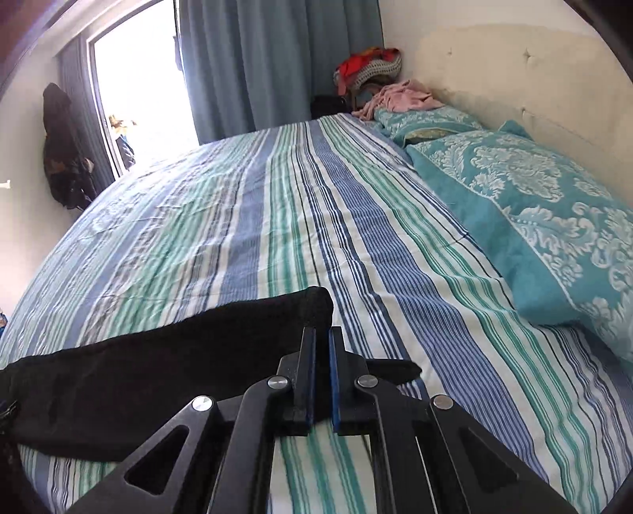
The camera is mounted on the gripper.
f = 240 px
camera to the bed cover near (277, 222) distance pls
40.4 centimeters.
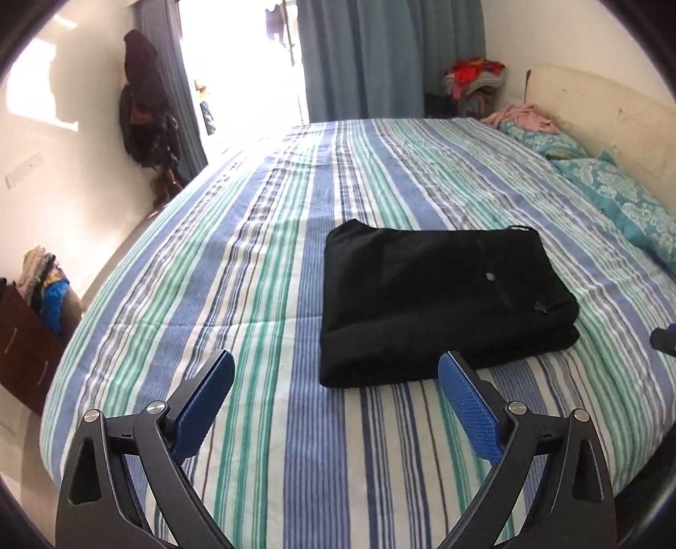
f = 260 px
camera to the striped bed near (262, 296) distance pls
35.0 centimeters.
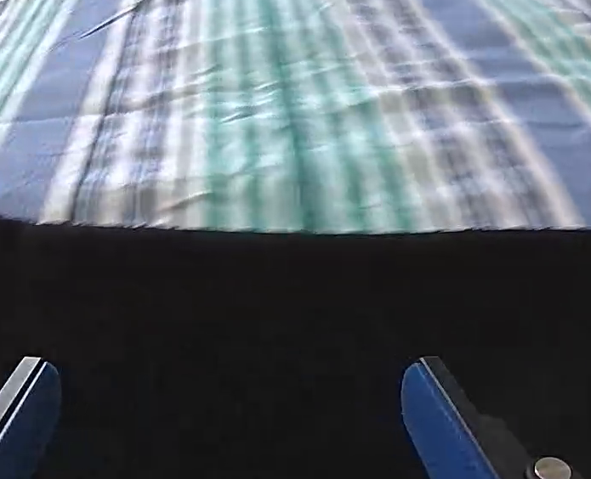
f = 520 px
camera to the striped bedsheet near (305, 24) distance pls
38.7 centimeters.
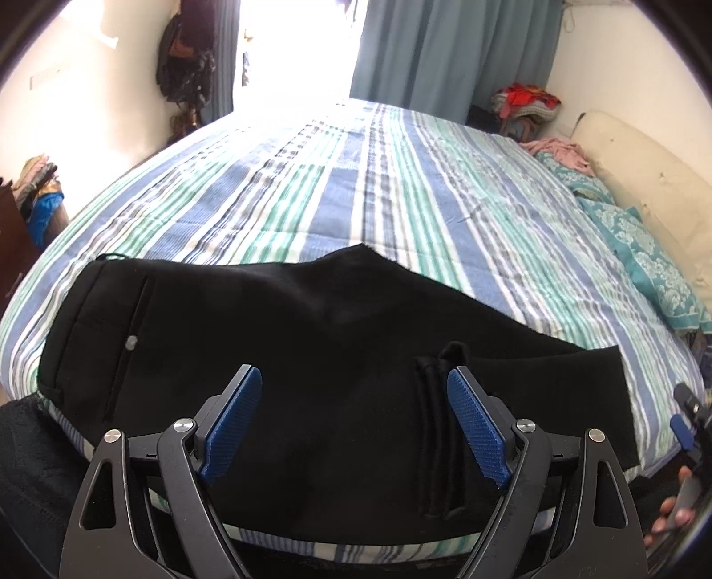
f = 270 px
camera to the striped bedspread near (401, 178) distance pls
52.0 centimeters.
